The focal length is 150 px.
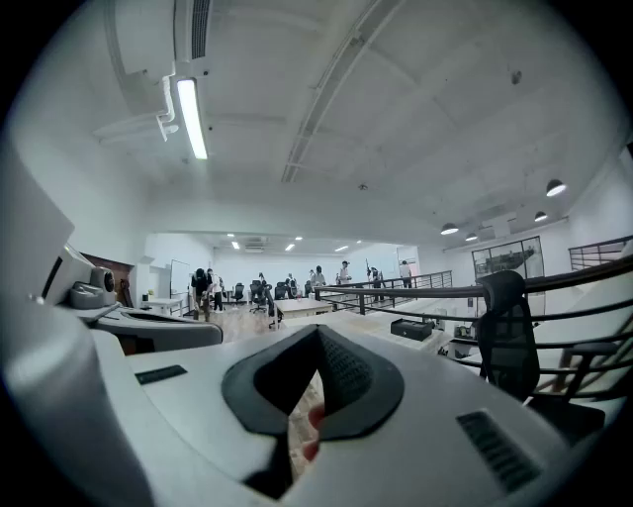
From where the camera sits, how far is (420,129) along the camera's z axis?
2.01 m

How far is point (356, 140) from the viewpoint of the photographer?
7.960 feet

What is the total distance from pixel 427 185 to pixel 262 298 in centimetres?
664.1

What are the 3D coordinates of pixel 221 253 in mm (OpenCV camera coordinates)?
(-4354, 49, 5918)

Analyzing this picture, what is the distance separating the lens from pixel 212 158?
90.75 inches

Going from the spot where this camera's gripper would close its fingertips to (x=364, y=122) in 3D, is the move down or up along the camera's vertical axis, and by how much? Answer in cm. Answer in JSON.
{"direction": "up", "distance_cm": 229.6}

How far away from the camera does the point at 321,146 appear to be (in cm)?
255.7

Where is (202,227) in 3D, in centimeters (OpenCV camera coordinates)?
(-229.0, -48.2, 246.4)

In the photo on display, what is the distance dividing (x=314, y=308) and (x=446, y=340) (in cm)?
177.0

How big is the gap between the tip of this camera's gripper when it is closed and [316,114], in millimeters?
2789

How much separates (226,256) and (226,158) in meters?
4.75

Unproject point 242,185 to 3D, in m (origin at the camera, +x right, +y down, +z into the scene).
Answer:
(-1.691, -1.463, 2.930)

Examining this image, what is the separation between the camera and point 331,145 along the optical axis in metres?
2.54

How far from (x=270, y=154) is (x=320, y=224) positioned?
1866 mm

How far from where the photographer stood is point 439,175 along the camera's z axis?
309.8 centimetres

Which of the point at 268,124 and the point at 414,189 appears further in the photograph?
the point at 414,189

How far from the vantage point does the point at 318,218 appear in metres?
3.53

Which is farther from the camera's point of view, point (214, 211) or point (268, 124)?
point (214, 211)

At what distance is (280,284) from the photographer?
4.84m

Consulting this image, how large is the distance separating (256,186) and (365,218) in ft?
9.69

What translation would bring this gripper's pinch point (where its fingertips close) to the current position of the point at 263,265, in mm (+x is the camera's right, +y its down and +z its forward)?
(-2547, 587, 6467)

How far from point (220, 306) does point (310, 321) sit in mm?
5518

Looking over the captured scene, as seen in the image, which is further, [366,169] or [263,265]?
[263,265]

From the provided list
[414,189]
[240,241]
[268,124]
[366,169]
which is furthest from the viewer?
[240,241]

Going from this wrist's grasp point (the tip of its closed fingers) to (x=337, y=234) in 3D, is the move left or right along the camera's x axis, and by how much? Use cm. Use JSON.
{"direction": "right", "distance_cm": 46.6}

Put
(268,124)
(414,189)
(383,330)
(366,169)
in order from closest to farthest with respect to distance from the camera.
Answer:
(383,330) → (268,124) → (366,169) → (414,189)

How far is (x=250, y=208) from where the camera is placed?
9.615ft
